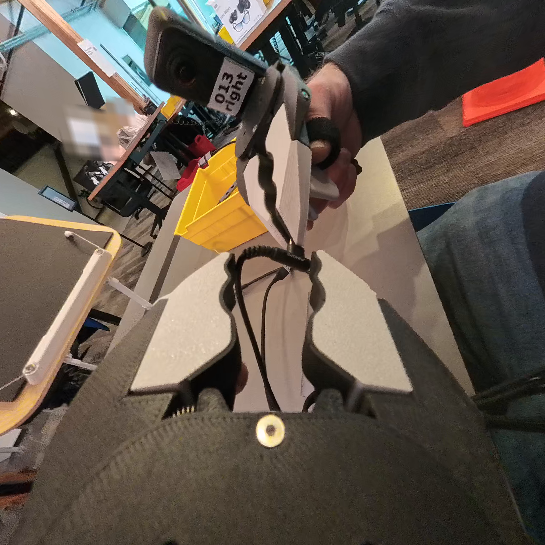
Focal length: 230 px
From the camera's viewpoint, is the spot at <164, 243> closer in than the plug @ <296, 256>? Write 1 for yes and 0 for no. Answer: 0
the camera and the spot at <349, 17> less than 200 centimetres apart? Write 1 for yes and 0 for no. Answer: 0
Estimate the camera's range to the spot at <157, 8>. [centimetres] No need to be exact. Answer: Approx. 14 centimetres
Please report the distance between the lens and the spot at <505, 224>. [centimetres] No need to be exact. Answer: Approx. 23 centimetres
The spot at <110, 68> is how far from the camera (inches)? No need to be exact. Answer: Approx. 136 inches
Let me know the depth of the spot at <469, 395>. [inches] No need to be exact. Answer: Approx. 7 inches
